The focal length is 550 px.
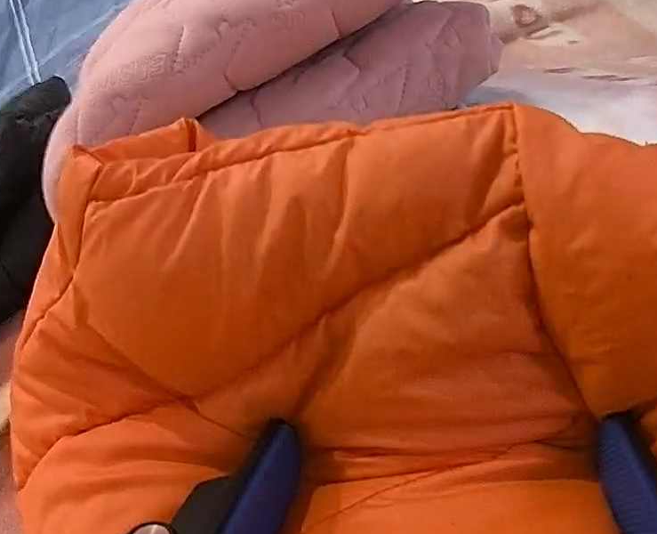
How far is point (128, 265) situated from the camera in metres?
0.102

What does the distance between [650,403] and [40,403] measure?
0.131m

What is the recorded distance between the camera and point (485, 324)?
0.301 feet

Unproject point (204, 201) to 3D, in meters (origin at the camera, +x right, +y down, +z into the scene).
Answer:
(-0.024, -0.012, 0.101)

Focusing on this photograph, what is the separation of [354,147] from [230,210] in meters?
0.025

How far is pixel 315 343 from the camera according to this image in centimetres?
10.3

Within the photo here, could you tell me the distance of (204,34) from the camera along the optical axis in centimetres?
20.9

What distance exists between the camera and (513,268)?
8.9 cm

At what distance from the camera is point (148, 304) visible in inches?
4.04

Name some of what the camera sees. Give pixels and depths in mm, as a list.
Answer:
- cream blanket (633, 14): 419 mm
- orange puffer jacket (420, 280): 95 mm

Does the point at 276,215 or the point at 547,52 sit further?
the point at 547,52

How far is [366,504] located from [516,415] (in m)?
0.034

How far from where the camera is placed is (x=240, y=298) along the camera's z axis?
0.101 metres

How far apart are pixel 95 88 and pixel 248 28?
6.9 centimetres

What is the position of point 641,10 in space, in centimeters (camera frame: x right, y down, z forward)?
(28.6, -25.5, 42.2)

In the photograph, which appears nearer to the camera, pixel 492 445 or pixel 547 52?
pixel 492 445

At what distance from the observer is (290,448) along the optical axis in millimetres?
105
